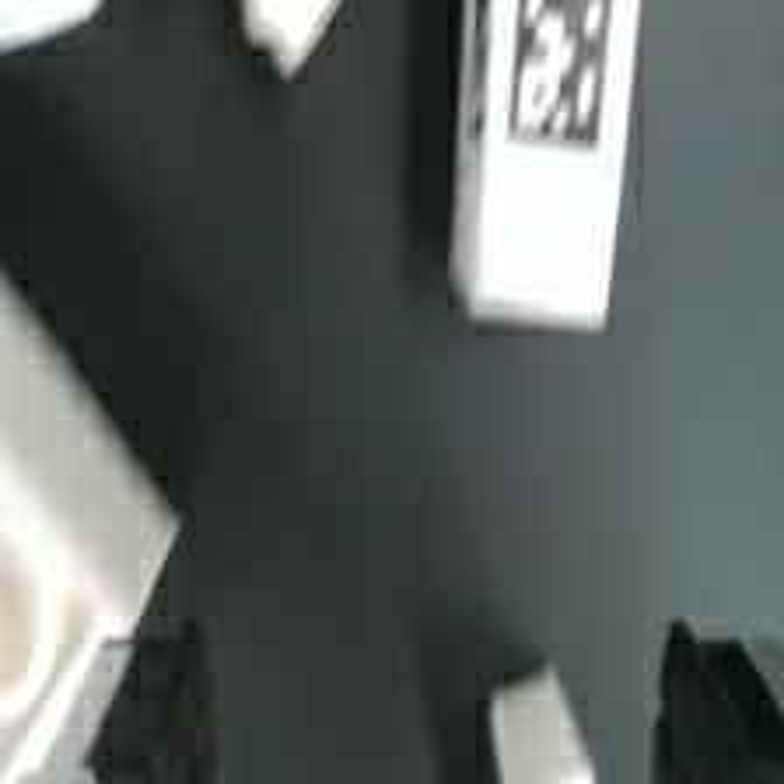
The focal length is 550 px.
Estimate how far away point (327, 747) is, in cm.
16.5
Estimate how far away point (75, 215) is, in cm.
13.4
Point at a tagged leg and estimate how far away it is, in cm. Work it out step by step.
Location: (551, 159)
Opposite edges: (457, 155), (621, 167)
Size in pixels = sqrt((621 - 457)^2 + (167 - 155)^2) = 164 px
True size ≈ 3.6 cm
Distance = focal length * true size / size in pixels = 550 * 3.6 / 164 = 12.1 cm
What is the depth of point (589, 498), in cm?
15.7
